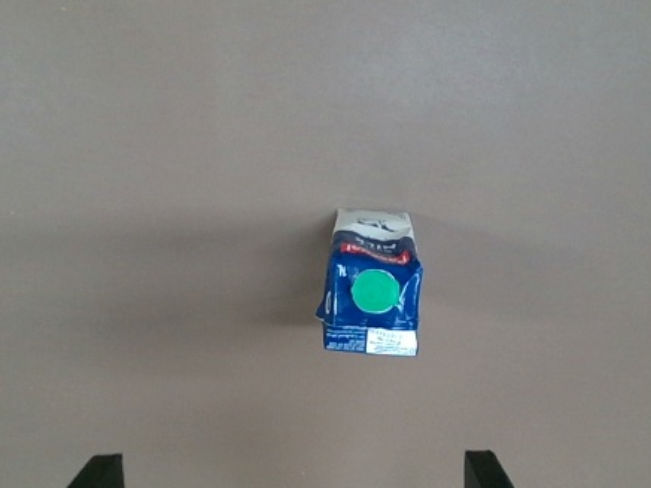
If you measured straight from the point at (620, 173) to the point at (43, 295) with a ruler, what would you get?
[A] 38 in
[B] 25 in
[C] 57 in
B
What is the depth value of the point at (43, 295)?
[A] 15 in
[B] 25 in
B
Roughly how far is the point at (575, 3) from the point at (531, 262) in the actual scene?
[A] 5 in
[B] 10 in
B
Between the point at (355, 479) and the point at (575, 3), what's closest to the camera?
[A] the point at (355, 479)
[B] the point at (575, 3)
B
